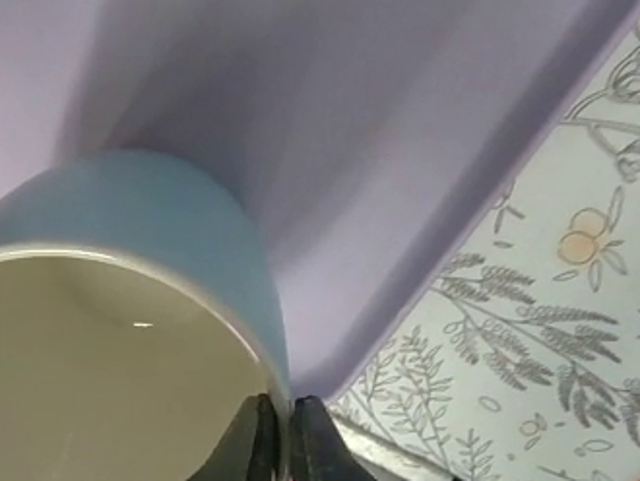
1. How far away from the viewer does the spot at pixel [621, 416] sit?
approx. 246 millimeters
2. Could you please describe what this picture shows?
A wrist or gripper camera looks down at a dark-tipped gripper at the rim of a light blue cup with a cream interior, beside a lavender tray on a white surface with a botanical print.
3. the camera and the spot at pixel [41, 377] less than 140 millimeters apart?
no
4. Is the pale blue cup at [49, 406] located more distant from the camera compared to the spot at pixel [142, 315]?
no
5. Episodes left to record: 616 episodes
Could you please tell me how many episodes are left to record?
616 episodes
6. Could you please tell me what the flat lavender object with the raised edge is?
It looks like a tray.
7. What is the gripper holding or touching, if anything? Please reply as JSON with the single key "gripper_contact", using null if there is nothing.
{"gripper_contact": "rim of the cup"}
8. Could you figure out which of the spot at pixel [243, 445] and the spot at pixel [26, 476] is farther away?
the spot at pixel [26, 476]
